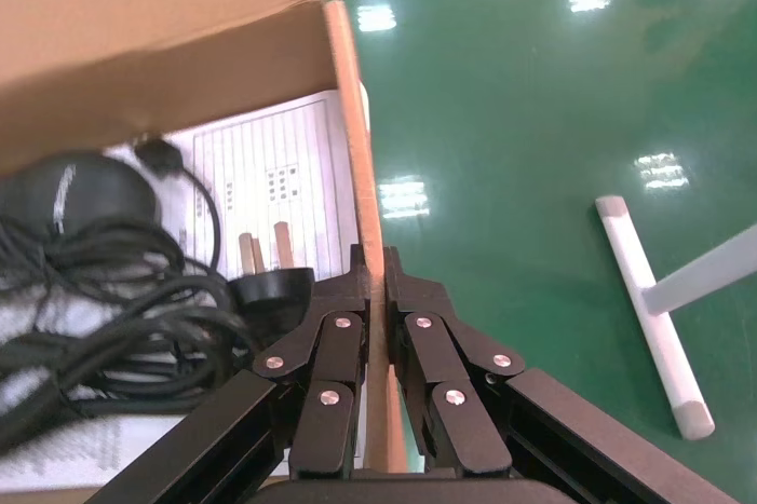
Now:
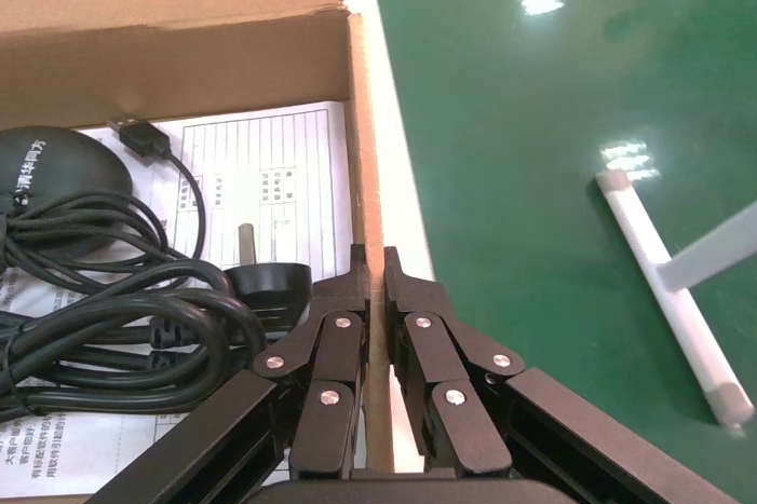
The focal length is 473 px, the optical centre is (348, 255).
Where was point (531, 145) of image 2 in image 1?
[538, 167]
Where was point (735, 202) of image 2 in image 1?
[727, 234]
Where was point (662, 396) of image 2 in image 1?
[633, 408]
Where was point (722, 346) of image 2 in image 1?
[696, 368]
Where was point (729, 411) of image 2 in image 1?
[692, 427]
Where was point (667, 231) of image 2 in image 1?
[657, 258]
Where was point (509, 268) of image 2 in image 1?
[505, 281]
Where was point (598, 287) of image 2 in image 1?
[586, 305]
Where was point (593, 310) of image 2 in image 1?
[579, 325]
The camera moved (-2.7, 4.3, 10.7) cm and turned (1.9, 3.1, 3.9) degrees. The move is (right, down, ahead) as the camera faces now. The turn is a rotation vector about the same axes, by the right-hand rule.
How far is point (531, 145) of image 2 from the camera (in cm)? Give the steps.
Match in image 1: (538, 167)
Lens distortion: small
With the camera's turn undone = (538, 167) rotated by (-1.9, -3.1, -3.9) degrees = (502, 173)
Parallax in x = 502 - 531 = -29 px
Pixels from centre = 502 - 348 = 154 px
Depth = (focal length × move right - pixels from centre × move ahead) / parallax = (473 × (-2.7) - 154 × 10.7) / (-29) = (-1277.1 - 1647.8) / (-29) = -2924.9 / (-29) = 100.9 cm
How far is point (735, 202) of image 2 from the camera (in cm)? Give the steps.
Match in image 1: (727, 234)
Lens distortion: small
With the camera's turn undone = (727, 234) rotated by (-1.9, -3.1, -3.9) degrees = (684, 226)
Parallax in x = 684 - 735 = -51 px
Pixels from centre = 684 - 348 = 336 px
Depth = (focal length × move right - pixels from centre × move ahead) / parallax = (473 × (-2.7) - 336 × 10.7) / (-51) = (-1277.1 - 3595.2) / (-51) = -4872.3 / (-51) = 95.5 cm
